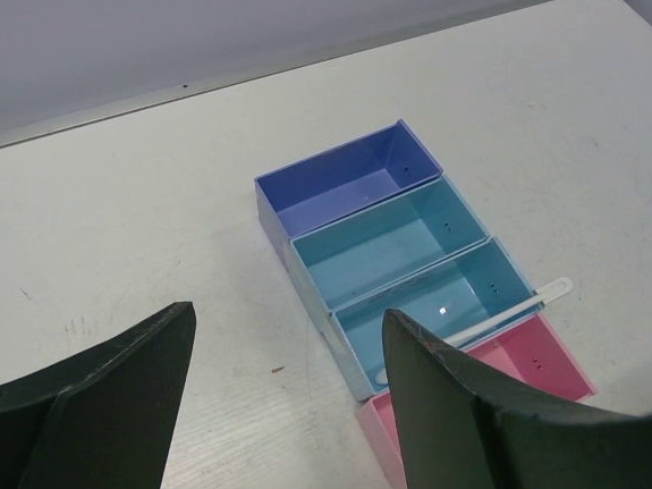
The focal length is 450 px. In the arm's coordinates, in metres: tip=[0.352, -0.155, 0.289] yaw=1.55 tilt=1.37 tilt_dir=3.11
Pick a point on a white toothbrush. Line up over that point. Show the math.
White toothbrush: at (557, 288)
Going straight down, the gripper lands at: (278, 427)
Gap right in the picture ≈ 0.225 m
Gap up in the picture ≈ 0.101 m
Picture right, in the arm's axes = (cos(yaw), sin(yaw)) = (cos(1.55), sin(1.55)) = (0.021, 1.000)
Picture up, in the arm's axes = (-sin(yaw), cos(yaw)) = (-1.000, 0.021)
Move = gap right · picture right + gap up · picture up = 0.225 · (0.021, 1.000) + 0.101 · (-1.000, 0.021) = (-0.096, 0.227) m
Goal = tip + move = (0.352, -0.155) + (-0.096, 0.227) = (0.256, 0.072) m
Length of the move = √((-0.096)² + 0.227²) = 0.246 m
Lined up already (within 0.02 m)? 0.246 ≥ 0.02, so no
